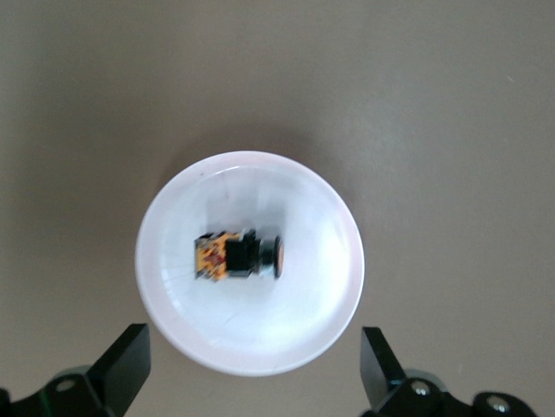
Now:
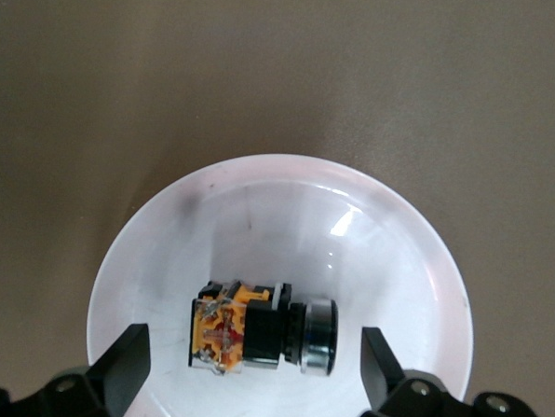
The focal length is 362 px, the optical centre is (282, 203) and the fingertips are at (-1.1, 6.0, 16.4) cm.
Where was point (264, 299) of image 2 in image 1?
[236, 237]
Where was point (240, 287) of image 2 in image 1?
[224, 234]
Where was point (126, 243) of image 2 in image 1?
[153, 214]
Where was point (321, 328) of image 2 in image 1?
[269, 251]
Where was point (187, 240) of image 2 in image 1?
[191, 208]
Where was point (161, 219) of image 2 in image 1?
[173, 197]
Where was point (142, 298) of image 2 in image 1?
[167, 247]
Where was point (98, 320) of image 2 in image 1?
[141, 262]
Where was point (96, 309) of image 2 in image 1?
[139, 256]
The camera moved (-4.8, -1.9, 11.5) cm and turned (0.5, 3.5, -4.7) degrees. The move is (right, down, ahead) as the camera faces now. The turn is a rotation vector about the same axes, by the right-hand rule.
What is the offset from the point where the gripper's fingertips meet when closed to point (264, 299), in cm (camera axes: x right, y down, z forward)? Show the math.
In image 1: (236, 237)
Lens distortion: small
Corrected for the turn = (236, 237) rotated by (-0.5, -3.5, 4.7) degrees = (210, 236)
Shift in y = 236 - 299 = -63 px
Pixels from centre = 236 - 203 = 33 px
Depth = (focal length * move down - pixels from centre * move ahead) / shift = (362 * (-1.9) - 33 * 11.5) / (-63) = (-687.8 - 379.5) / (-63) = -1067.3 / (-63) = 16.9 cm
Right of the camera = (x - centre x) * depth / focal length = (264 - 282) * 16.9 / 362 = -0.8 cm
Down from the camera = (y - centre y) * depth / focal length = (299 - 203) * 16.9 / 362 = 4.5 cm
From the fingertips = (right, down, depth) - fingertips = (-0.8, 4.5, 16.9) - (-1.1, 6.0, 16.4) = (0.3, -1.5, 0.5) cm
Between the fingers? maybe
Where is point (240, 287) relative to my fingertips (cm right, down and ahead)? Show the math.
In image 1: (224, 234)
Lens distortion: small
Corrected for the turn = (224, 234) rotated by (-0.5, -3.5, 4.7) degrees = (199, 232)
Shift in y = 232 - 287 = -55 px
Pixels from centre = 232 - 203 = 29 px
Depth = (focal length * move down - pixels from centre * move ahead) / shift = (362 * (-1.9) - 29 * 11.5) / (-55) = (-687.8 - 333.5) / (-55) = -1021.3 / (-55) = 18.6 cm
Right of the camera = (x - centre x) * depth / focal length = (240 - 282) * 18.6 / 362 = -2.2 cm
Down from the camera = (y - centre y) * depth / focal length = (287 - 203) * 18.6 / 362 = 4.3 cm
From the fingertips = (right, down, depth) - fingertips = (-2.2, 4.3, 18.6) - (-1.1, 6.0, 16.4) = (-1.1, -1.7, 2.2) cm
Between the fingers? no
